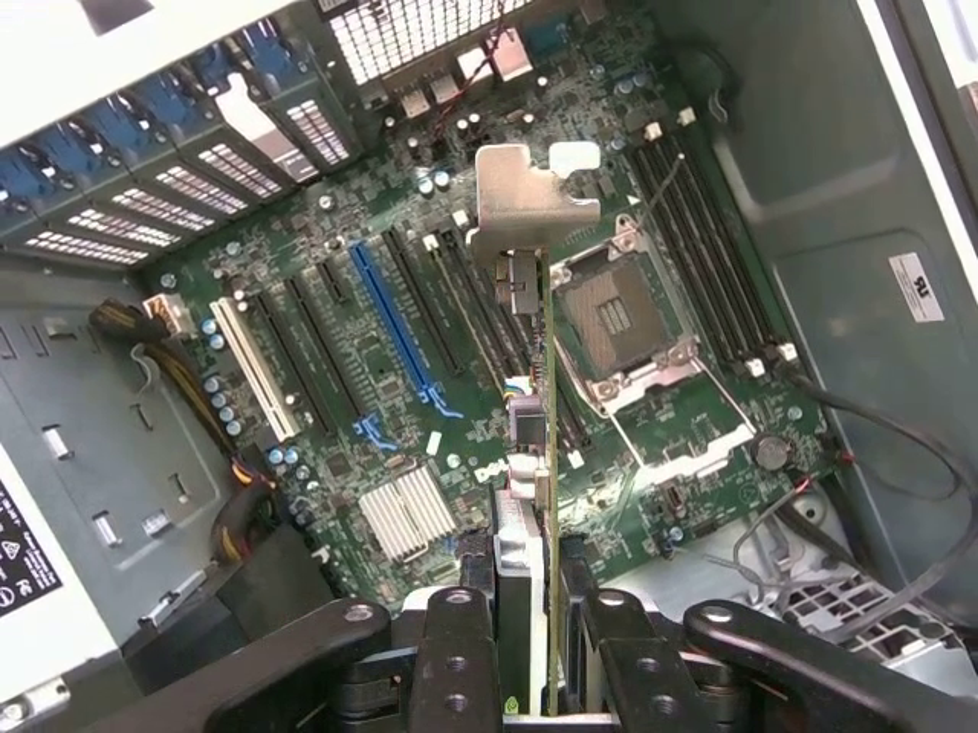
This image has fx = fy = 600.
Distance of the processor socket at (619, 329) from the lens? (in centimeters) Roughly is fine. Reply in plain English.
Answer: Looking through the camera, the processor socket at (619, 329) is about 35 centimeters away.
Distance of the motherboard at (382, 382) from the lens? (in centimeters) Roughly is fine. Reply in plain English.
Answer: Looking through the camera, the motherboard at (382, 382) is about 35 centimeters away.
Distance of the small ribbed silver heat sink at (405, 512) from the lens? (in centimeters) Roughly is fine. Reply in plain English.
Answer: Looking through the camera, the small ribbed silver heat sink at (405, 512) is about 35 centimeters away.
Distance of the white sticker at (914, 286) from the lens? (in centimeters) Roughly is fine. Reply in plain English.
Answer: Looking through the camera, the white sticker at (914, 286) is about 25 centimeters away.
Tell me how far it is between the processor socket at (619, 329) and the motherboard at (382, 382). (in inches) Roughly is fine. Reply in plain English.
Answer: The distance from the processor socket at (619, 329) to the motherboard at (382, 382) is 6 inches.
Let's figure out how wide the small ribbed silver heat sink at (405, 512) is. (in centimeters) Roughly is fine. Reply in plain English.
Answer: The small ribbed silver heat sink at (405, 512) has a width of 4 centimeters.
